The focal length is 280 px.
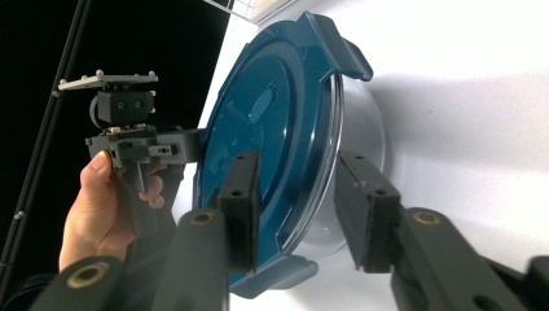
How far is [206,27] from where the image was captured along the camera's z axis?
126.0 cm

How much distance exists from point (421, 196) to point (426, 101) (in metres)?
0.050

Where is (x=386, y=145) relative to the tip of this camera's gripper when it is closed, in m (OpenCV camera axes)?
(0.056, -0.012, 0.049)

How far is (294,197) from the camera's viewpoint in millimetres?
97

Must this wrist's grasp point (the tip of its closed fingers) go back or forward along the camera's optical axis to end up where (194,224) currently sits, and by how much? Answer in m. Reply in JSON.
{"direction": "back", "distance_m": 0.049}

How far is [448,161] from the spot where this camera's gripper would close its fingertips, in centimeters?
7.4

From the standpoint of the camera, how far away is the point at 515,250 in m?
0.103

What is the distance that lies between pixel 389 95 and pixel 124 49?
1.240 meters

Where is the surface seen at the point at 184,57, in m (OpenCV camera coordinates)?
(-0.394, -0.429, 1.235)

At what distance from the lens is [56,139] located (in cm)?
102.1

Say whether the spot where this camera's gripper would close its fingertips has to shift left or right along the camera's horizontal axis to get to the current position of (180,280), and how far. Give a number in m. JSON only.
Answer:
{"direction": "left", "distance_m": 0.025}

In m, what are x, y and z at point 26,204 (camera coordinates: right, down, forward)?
(-0.891, 0.176, 1.006)

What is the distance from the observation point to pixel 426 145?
14.1 cm

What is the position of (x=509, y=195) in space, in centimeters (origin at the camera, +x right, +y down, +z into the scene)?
(9.1, 1.5, 10.8)

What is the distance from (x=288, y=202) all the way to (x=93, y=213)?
0.243 m

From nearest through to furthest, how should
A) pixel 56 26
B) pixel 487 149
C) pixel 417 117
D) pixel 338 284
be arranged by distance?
pixel 487 149
pixel 417 117
pixel 338 284
pixel 56 26

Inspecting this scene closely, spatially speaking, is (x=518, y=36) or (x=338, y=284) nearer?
(x=518, y=36)

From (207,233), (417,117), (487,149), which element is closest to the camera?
(207,233)

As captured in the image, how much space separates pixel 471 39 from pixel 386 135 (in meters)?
0.061

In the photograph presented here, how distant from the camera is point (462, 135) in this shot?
0.127 m

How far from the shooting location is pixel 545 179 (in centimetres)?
10.0

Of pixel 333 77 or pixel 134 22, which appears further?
pixel 134 22

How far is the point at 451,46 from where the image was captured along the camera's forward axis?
14.2 cm

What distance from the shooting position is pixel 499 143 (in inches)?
4.51

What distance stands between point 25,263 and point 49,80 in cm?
67.4

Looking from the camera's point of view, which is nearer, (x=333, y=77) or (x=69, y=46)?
(x=333, y=77)

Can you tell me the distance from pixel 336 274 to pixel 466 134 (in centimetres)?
10.6
